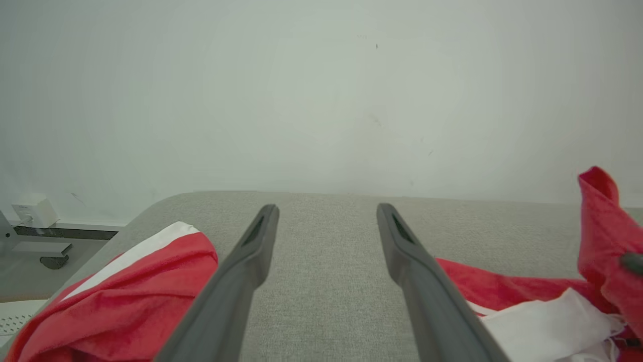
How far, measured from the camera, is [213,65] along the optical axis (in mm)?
565

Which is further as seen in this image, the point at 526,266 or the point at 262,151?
the point at 262,151

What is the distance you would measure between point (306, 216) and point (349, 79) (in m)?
0.379

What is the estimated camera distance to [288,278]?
26.0 centimetres

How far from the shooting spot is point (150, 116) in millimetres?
618

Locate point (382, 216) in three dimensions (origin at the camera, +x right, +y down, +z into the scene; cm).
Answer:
(2.4, 1.0, 9.9)

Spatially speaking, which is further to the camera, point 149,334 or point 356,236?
point 356,236

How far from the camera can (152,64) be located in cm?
56.2

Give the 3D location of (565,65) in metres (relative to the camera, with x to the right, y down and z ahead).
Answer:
(0.579, -0.303, 0.557)

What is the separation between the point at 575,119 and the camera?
0.618 m

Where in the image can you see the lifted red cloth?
(593,227)

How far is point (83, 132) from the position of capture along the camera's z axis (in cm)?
63.7

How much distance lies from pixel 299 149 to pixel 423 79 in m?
0.346

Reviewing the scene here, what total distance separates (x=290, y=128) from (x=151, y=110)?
35.4 cm

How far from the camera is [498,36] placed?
534mm

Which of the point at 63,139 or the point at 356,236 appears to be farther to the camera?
the point at 63,139

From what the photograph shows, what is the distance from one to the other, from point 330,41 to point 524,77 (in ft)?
1.545

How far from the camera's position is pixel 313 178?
2.300 feet
